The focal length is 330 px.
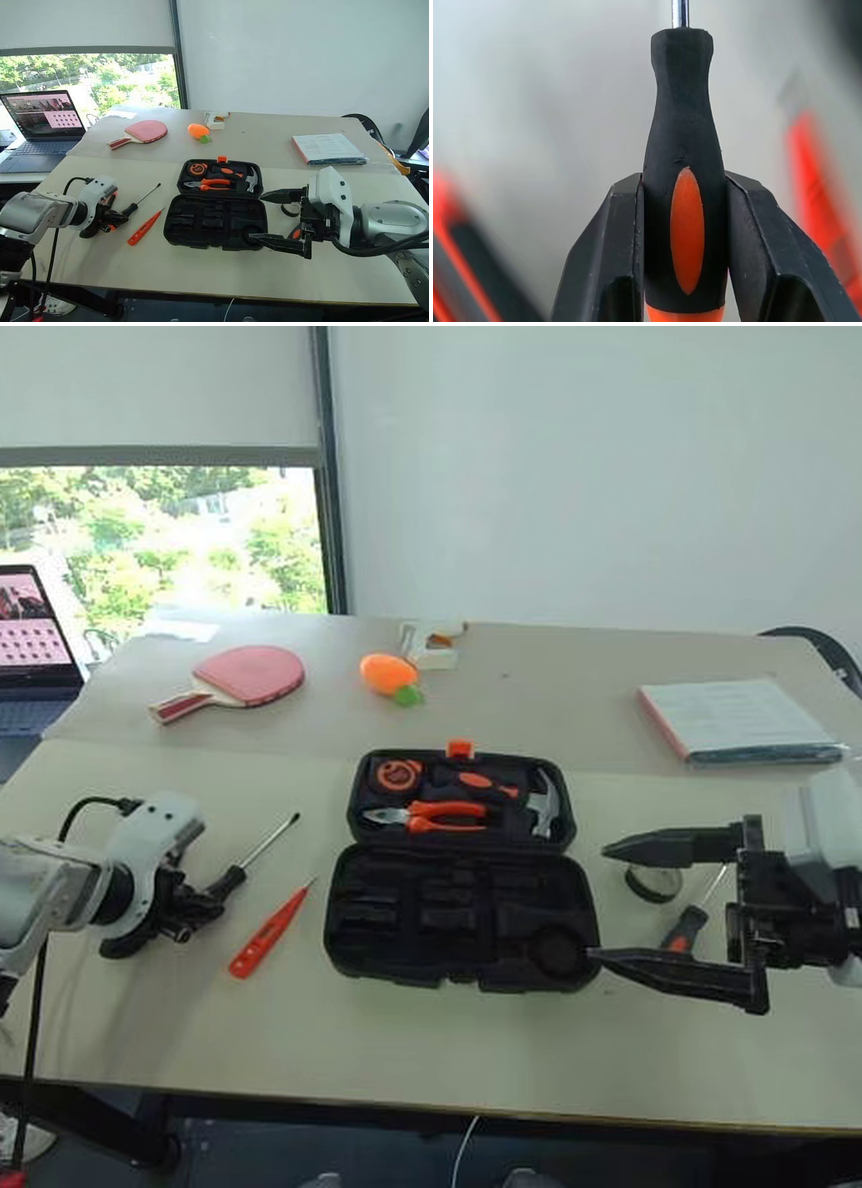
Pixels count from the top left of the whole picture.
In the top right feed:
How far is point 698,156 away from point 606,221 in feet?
0.088

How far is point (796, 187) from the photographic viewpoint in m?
0.124

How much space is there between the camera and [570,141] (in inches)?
4.67

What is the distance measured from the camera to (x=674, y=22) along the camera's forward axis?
9.4 centimetres

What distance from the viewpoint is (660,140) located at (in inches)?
3.18

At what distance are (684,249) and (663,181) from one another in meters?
0.017

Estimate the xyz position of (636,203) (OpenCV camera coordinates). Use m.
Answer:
(-0.002, 0.009, 0.073)

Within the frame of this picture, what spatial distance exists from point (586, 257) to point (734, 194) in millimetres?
37

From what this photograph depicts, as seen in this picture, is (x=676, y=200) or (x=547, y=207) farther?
(x=547, y=207)

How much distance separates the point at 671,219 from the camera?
0.077 meters

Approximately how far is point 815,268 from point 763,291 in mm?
10

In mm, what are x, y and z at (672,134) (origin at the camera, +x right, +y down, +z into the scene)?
(6, -6, 80)

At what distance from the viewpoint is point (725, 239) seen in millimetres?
81

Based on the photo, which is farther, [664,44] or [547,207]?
[547,207]

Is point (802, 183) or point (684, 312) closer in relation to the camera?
point (684, 312)

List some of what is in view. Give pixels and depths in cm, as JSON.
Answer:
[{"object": "screwdriver", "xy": [684, 183], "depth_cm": 7.8}]

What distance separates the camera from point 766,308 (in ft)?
0.198

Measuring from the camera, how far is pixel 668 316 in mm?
80
